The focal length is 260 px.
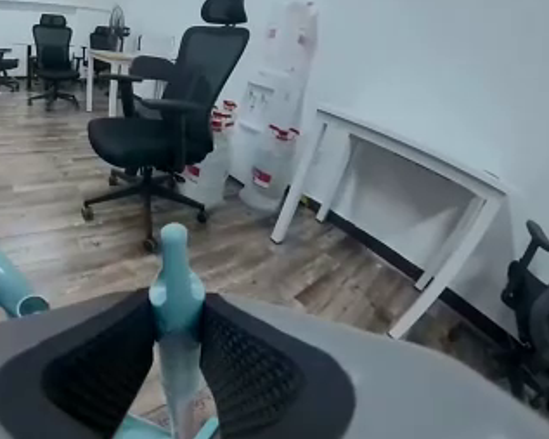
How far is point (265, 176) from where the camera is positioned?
1.590 m

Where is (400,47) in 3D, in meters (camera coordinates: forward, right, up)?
(1.239, 0.731, 0.842)

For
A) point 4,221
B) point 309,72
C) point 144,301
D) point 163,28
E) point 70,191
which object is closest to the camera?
point 144,301

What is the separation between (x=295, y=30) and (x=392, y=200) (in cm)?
113.4

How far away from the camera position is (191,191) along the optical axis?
4.592 ft

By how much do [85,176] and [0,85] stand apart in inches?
128.08

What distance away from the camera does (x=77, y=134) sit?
1.693 meters

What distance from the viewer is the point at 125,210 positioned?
1.210 metres

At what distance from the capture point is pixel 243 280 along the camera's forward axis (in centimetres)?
116.1

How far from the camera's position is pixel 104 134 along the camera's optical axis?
889 mm

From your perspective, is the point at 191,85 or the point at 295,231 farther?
the point at 295,231

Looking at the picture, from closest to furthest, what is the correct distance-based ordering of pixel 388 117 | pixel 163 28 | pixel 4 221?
pixel 4 221
pixel 388 117
pixel 163 28

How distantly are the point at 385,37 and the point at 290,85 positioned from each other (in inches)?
24.45

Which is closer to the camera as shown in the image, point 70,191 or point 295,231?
point 70,191

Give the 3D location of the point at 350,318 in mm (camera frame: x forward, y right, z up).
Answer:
(1179, 337, -421)

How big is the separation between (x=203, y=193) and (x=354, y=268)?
2.970 ft

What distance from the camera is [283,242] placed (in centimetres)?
147.9

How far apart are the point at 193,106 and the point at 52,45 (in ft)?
9.344

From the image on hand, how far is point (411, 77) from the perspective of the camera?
49.81 inches

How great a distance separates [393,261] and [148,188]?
1422 mm

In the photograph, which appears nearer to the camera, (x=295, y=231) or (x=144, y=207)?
(x=144, y=207)

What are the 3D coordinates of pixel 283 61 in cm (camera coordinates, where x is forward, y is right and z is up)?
(150.0, 10.8, 96.6)

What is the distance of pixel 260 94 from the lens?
1.569 meters
